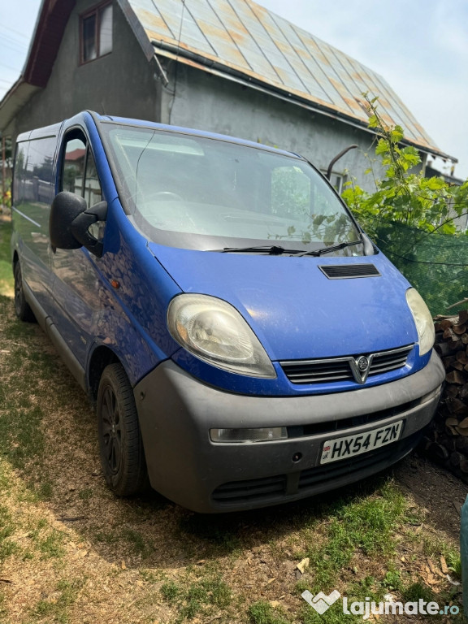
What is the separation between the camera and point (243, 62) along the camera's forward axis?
8.64 metres

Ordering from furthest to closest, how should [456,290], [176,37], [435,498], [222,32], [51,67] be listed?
[51,67]
[222,32]
[176,37]
[456,290]
[435,498]

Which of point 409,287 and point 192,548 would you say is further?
point 409,287

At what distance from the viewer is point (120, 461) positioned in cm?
234

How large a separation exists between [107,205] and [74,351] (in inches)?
41.2

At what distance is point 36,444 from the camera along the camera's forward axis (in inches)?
115

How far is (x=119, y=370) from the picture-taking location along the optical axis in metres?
2.41

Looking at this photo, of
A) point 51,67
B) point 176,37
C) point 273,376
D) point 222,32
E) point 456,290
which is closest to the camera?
point 273,376

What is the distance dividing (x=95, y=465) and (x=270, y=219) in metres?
1.85

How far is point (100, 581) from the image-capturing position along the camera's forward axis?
1986 mm

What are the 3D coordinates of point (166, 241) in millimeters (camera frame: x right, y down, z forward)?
(-338, -350, 2324)

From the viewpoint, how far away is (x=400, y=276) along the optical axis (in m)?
2.91

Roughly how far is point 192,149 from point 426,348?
1.92 m

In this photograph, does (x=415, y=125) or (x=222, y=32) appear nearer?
(x=222, y=32)

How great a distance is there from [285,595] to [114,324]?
57.6 inches

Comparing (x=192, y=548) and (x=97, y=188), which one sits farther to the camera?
(x=97, y=188)

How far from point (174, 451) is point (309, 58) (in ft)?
41.1

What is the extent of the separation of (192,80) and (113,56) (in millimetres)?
2604

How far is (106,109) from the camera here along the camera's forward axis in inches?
388

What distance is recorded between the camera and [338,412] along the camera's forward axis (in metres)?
2.04

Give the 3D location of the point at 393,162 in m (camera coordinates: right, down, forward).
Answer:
(1.40, -1.31, 4.09)

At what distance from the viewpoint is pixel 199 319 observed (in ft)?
6.63

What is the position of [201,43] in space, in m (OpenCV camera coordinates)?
(-0.55, -4.62, 8.03)
